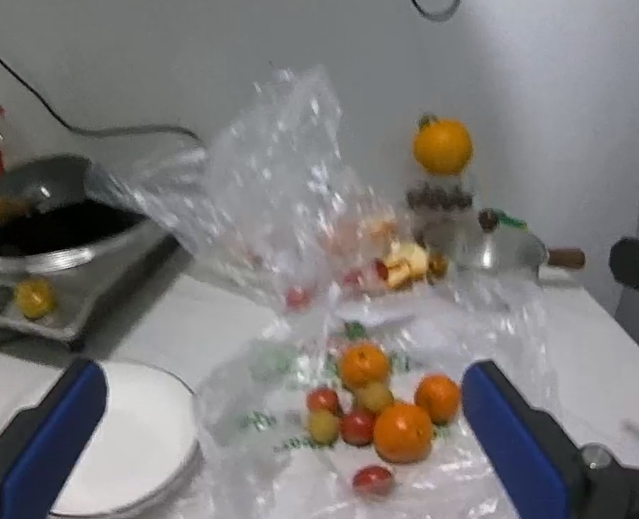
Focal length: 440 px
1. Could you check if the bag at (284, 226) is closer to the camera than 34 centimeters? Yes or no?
No
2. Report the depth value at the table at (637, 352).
40.0 centimeters
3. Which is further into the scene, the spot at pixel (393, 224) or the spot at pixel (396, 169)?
The spot at pixel (396, 169)
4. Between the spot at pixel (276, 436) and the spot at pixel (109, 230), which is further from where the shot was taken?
The spot at pixel (109, 230)
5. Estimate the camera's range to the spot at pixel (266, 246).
50.5 centimeters
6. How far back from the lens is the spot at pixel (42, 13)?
64.1 centimeters
